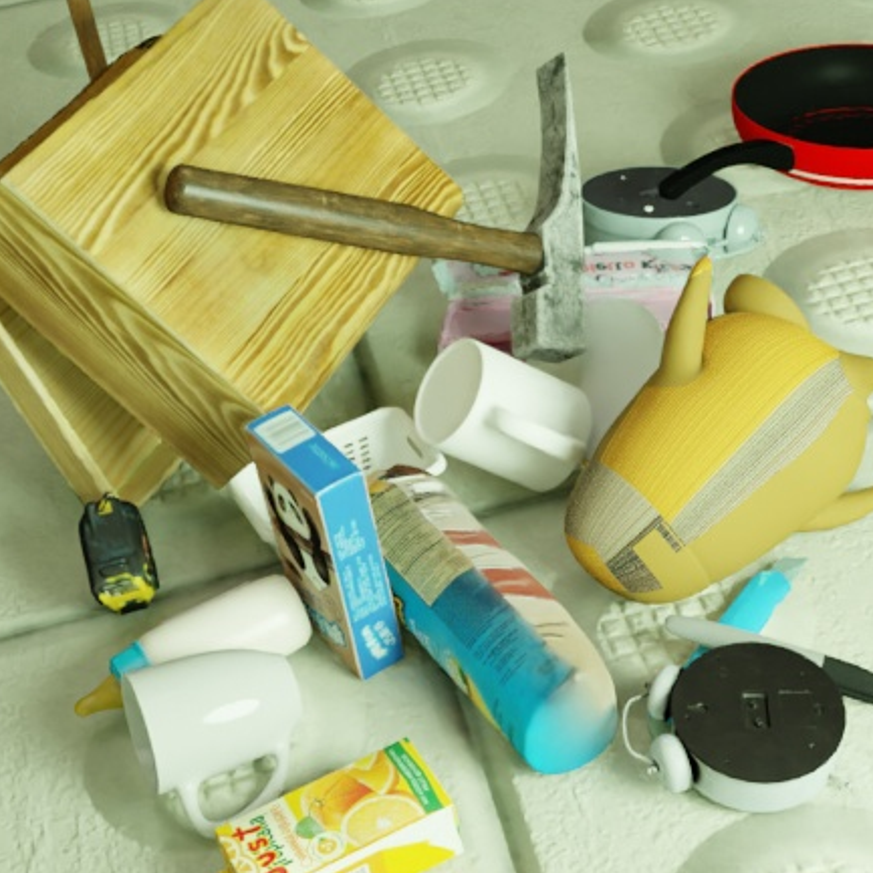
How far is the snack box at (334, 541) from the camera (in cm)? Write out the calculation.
Opposite edges: (289, 406), (365, 677)
True span ≈ 16.7 cm
Span in the image = √((365 − 289)² + (677 − 406)²) = 281 px
Focal length ≈ 1850 px
Distance from the camera = focal length × true span ÷ span in the image = 1850 × 16.7 ÷ 281 = 109.9 cm
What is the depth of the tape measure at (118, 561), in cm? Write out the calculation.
Opposite edges: (104, 495), (134, 611)
True span ≈ 7.6 cm
Span in the image = √((134 − 104)² + (611 − 495)²) = 120 px
Distance from the camera = focal length × true span ÷ span in the image = 1850 × 7.6 ÷ 120 = 117.2 cm
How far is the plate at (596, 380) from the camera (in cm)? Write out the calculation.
Opposite edges: (590, 297), (590, 453)
True span ≈ 10.6 cm
Span in the image = 453 − 297 = 156 px
Distance from the camera = focal length × true span ÷ span in the image = 1850 × 10.6 ÷ 156 = 125.7 cm
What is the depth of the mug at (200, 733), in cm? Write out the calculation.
Opposite edges: (209, 652), (209, 838)
True span ≈ 10.5 cm
Span in the image = 838 − 652 = 186 px
Distance from the camera = focal length × true span ÷ span in the image = 1850 × 10.5 ÷ 186 = 104.4 cm
